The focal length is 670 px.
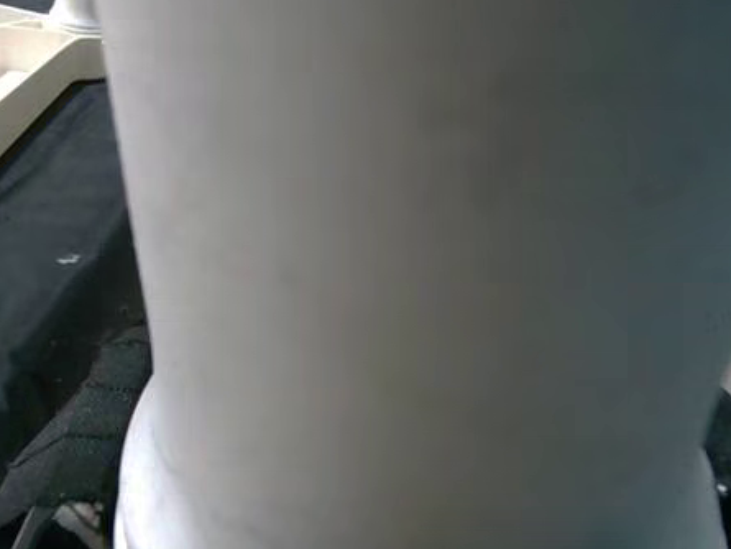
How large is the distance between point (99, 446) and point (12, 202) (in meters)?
0.307

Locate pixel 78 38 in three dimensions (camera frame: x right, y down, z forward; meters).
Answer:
(-0.208, -0.170, 0.458)

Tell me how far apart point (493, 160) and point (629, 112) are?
10mm

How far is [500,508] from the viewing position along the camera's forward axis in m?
0.060

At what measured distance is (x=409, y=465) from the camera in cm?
5.8

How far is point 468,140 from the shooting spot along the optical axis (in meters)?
0.048

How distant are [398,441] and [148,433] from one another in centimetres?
2.7

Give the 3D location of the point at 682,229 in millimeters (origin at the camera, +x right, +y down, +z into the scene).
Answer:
(26, -4, 55)

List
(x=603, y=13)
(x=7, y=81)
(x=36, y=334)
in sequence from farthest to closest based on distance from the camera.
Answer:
(x=7, y=81) → (x=36, y=334) → (x=603, y=13)

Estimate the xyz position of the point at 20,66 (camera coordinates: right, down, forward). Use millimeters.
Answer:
(-237, -143, 433)

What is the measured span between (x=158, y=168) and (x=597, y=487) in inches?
1.94

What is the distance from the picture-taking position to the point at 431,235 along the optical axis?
51 mm

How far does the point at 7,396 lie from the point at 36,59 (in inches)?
12.10

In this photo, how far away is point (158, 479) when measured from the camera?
64mm

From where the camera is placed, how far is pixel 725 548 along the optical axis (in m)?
0.069

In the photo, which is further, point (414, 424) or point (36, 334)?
point (36, 334)

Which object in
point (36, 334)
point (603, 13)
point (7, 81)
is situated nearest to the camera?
point (603, 13)

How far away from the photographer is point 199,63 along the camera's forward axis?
0.051m

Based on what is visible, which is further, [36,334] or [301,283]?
[36,334]

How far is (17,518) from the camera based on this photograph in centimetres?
5.9

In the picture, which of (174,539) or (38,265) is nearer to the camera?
(174,539)

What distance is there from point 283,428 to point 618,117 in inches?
1.45

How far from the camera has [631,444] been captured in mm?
63
